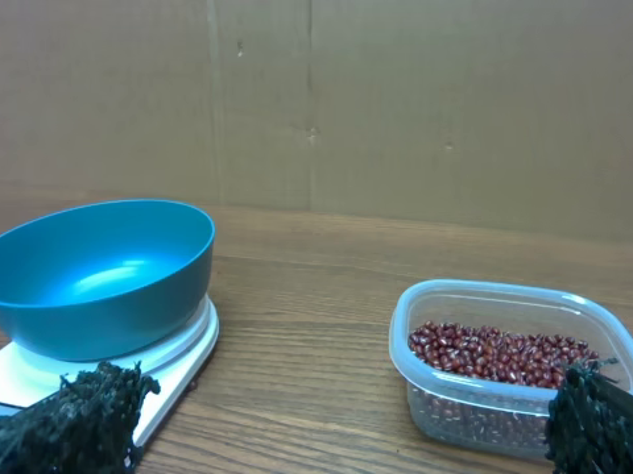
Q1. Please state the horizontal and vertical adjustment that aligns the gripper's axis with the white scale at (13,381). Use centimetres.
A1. The sideways and vertical offset from the gripper's axis to the white scale at (13,381) is 24.1cm to the left and 14.9cm down.

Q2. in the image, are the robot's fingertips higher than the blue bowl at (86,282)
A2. No.

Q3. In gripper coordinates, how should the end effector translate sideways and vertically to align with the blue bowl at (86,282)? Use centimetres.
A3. To line the gripper up with the blue bowl at (86,282) in its own frame, it should move 23.5cm to the left and 12.3cm down.

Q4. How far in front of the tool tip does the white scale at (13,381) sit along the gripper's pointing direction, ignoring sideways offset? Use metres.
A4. Moving straight along its axis, the tool tip reaches the level of the white scale at (13,381) after 0.157m.

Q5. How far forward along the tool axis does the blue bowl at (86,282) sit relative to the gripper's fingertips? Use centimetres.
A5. Depth-wise, along the approach, the blue bowl at (86,282) lies in front of the fingers by 25.0cm.

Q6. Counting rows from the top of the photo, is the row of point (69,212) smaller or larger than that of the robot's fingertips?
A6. The row number is smaller for point (69,212).

